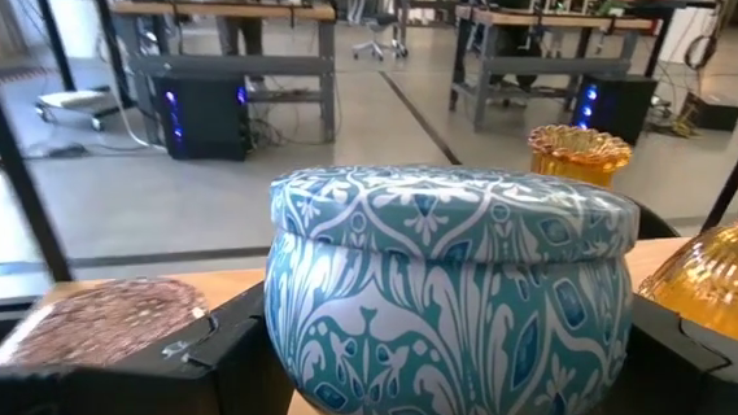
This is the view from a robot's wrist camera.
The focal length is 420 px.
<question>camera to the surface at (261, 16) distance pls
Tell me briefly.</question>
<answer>It's 7.7 feet away.</answer>
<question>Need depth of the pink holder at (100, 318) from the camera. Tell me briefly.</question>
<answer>Roughly 0.5 feet.</answer>
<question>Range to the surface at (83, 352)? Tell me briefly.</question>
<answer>That's 0.4 feet.</answer>
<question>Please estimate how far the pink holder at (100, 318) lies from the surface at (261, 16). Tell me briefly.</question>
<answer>Somewhere around 8.2 feet.</answer>
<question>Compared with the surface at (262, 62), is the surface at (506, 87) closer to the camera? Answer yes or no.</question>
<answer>no</answer>
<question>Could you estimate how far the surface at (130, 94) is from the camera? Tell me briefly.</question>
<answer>9.3 feet from the camera.</answer>
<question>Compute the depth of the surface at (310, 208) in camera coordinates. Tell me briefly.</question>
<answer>0.2 feet, roughly.</answer>
